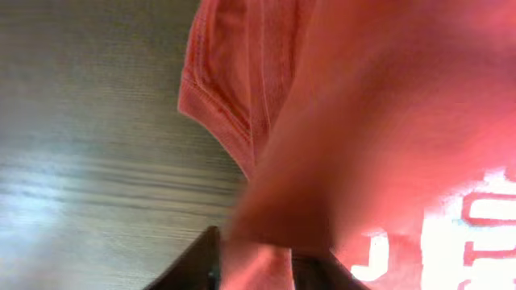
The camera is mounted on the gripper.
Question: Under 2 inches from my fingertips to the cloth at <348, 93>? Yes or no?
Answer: no

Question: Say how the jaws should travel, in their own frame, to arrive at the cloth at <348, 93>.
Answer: 1.9 inches to the right, 1.5 inches up, 2.6 inches forward

